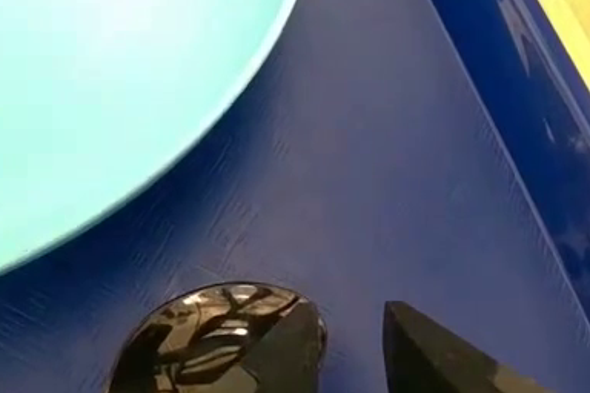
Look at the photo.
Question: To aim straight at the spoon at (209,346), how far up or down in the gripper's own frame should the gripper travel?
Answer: 1.2 centimetres down

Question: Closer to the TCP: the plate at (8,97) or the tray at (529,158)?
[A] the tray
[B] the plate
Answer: [A]

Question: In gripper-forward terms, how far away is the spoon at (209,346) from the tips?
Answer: 0.8 centimetres

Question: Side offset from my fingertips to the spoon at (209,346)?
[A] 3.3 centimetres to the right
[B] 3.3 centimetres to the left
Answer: [B]

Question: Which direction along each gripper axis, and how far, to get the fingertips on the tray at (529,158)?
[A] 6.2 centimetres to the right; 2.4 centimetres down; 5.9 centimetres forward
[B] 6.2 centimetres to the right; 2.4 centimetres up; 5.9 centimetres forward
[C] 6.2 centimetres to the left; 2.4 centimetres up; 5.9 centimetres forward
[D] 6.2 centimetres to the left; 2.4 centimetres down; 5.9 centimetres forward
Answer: [B]

